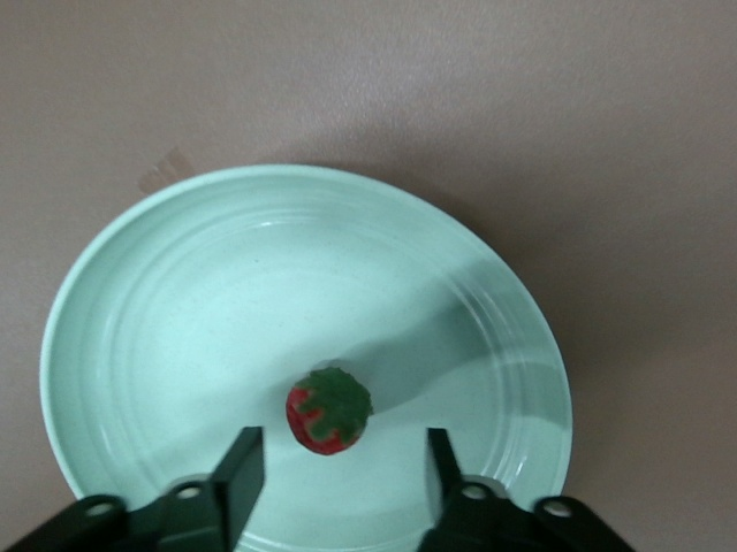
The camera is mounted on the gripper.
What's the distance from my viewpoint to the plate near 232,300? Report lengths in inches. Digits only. 6.8
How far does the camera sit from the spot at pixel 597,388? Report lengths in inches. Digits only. 6.9
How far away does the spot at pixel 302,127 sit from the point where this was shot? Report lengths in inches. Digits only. 6.2
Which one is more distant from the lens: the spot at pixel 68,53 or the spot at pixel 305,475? spot at pixel 305,475
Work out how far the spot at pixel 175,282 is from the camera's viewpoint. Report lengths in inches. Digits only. 6.7
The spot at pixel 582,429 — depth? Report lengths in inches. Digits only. 7.1
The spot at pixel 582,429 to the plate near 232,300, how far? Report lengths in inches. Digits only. 5.9
